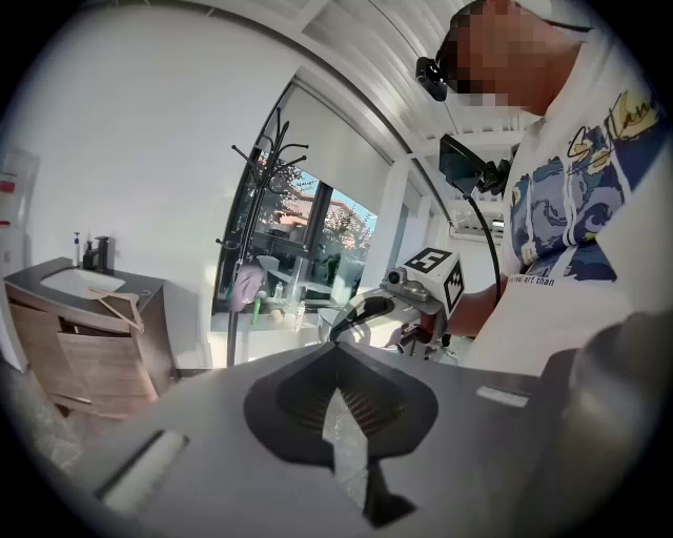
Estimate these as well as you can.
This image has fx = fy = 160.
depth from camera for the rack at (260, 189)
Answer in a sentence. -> It's roughly 0.64 m from the lens.
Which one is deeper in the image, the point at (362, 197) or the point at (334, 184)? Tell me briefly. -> The point at (362, 197).
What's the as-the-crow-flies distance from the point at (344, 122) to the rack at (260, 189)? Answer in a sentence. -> The distance is about 1.40 m.
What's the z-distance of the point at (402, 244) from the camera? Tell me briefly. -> 2.64 m or so.
